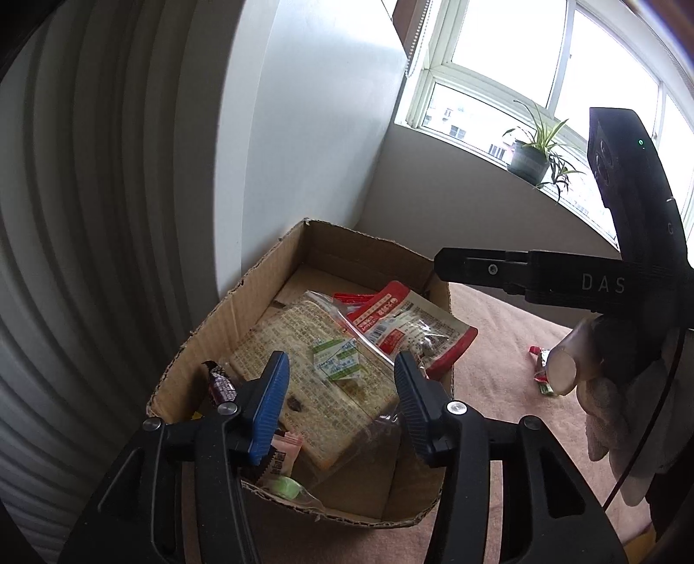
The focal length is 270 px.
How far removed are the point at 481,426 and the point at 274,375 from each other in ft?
0.240

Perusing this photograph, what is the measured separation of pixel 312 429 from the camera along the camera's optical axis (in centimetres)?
14.4

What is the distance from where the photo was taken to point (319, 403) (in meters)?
0.155

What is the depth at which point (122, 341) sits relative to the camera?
0.234 metres

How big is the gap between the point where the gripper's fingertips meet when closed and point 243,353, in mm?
85

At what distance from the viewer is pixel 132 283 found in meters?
0.226

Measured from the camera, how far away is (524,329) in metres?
0.343

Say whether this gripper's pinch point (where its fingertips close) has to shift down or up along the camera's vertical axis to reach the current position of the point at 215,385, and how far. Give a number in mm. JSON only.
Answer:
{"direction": "down", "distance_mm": 28}

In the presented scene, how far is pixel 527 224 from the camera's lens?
65.0 centimetres

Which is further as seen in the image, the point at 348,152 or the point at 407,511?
the point at 348,152

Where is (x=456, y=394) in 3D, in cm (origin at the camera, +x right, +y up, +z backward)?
(11.4, -10.6, -23.5)

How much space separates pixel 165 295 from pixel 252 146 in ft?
0.553

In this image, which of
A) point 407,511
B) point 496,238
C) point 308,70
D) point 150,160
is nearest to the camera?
point 407,511

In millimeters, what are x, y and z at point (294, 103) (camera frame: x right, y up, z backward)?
(-41, 158, -186)

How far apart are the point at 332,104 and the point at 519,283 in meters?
0.284

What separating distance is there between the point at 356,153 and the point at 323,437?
0.461 m

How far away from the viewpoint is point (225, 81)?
9.9cm

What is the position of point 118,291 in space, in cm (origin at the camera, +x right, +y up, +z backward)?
(-23.9, -0.4, -21.2)

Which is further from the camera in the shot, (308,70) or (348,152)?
(348,152)

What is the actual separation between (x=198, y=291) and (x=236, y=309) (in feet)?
0.129

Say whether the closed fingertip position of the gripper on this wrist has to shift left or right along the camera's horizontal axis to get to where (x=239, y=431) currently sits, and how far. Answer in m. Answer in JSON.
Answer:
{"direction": "left", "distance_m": 0.030}

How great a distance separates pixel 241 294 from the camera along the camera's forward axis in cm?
20.0

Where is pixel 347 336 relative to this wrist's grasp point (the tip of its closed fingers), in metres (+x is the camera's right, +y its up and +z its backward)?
(0.004, 0.001, -0.055)

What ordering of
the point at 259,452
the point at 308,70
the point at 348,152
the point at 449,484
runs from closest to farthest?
the point at 449,484 < the point at 259,452 < the point at 308,70 < the point at 348,152

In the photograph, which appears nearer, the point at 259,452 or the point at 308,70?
the point at 259,452

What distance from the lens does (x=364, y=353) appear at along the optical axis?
17.9 centimetres

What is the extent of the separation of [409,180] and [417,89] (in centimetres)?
83.2
